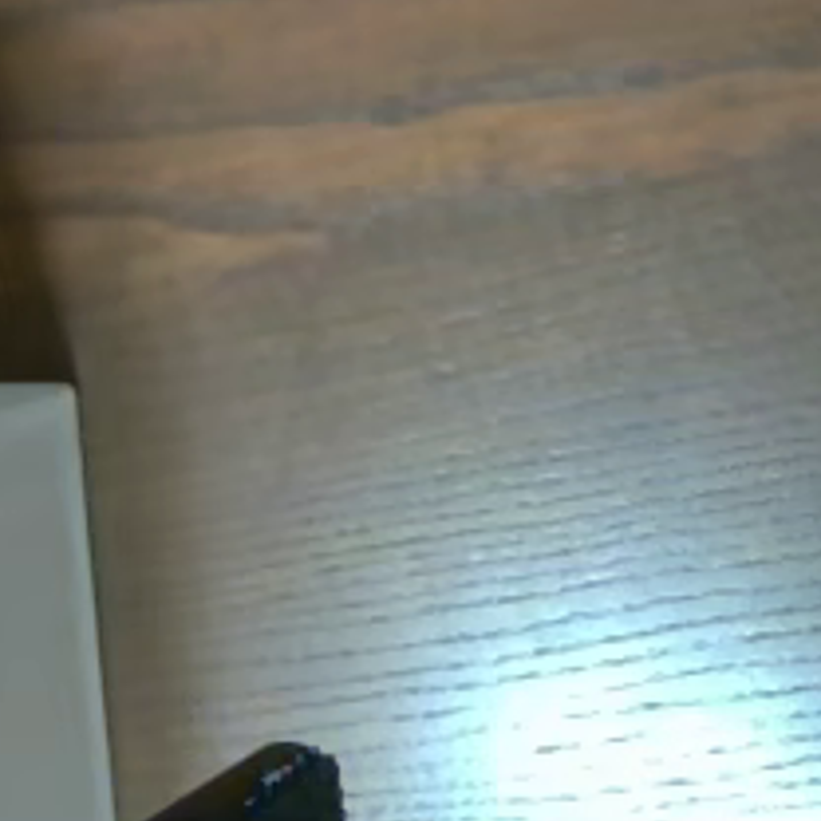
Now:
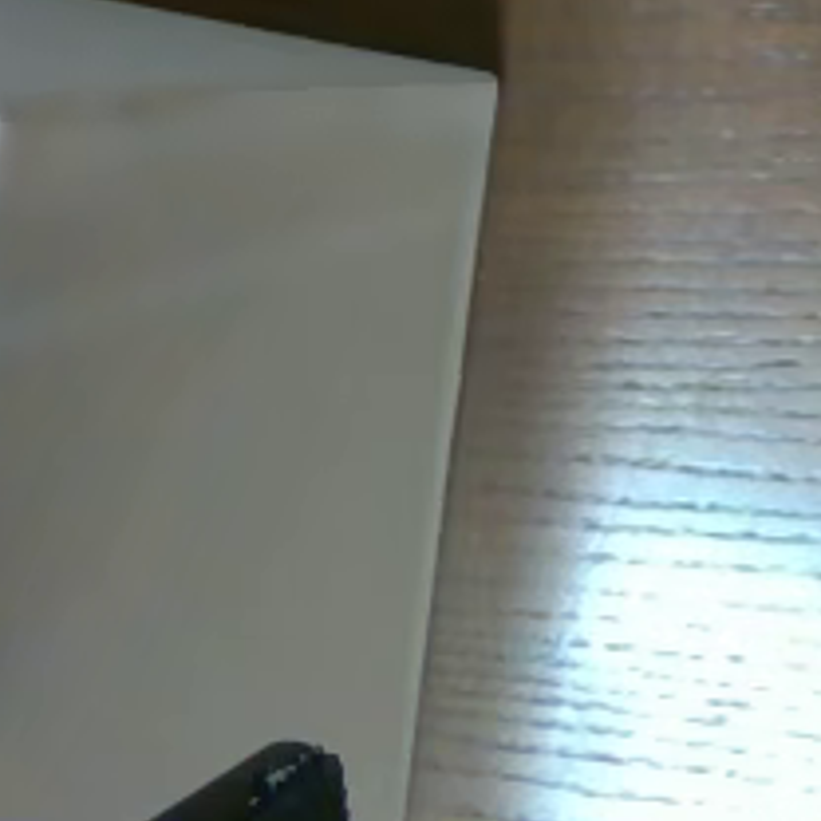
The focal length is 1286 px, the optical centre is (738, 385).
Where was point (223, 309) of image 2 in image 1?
out of view
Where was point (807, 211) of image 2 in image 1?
[319, 461]
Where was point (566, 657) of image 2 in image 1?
out of view
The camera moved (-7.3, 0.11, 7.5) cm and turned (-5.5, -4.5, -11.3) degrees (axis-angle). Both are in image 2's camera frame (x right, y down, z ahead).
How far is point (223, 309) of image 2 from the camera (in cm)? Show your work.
In image 1: out of view, so can't triangulate
Estimated depth ≈ 13.3 cm
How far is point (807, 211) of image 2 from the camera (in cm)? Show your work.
In image 1: (319, 461)
Lens distortion: small
With the camera's turn undone = (319, 461) rotated by (5.5, 4.5, 11.3) degrees = (432, 266)
Disparity in x = 432 - 807 = -375 px
Pixels from centre = 432 - 738 = -306 px
Depth = (focal length · move right - pixels from centre · move ahead) / disparity = (1286 · (-7.3) - (-306) · 7.5) / (-375) = (-9387.8 - (-2295)) / (-375) = -7092.8 / (-375) = 18.9 cm
